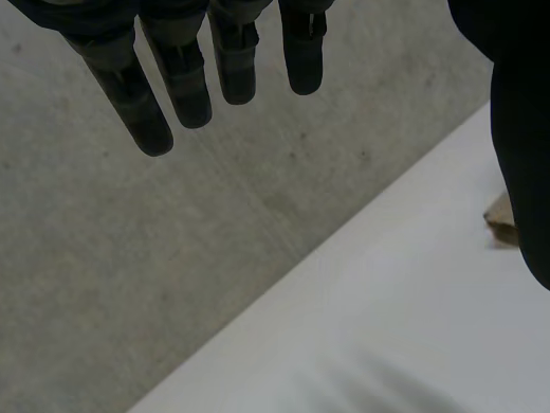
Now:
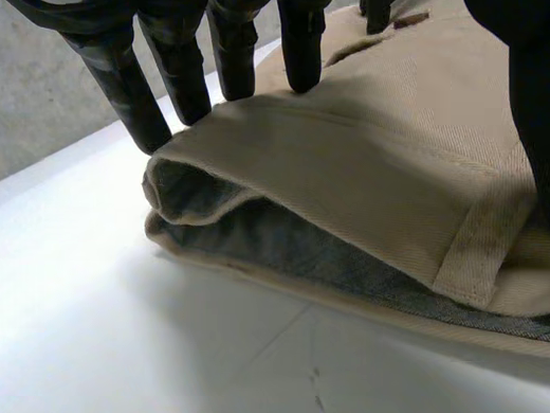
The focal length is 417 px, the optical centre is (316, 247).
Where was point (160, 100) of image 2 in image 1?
[399, 181]
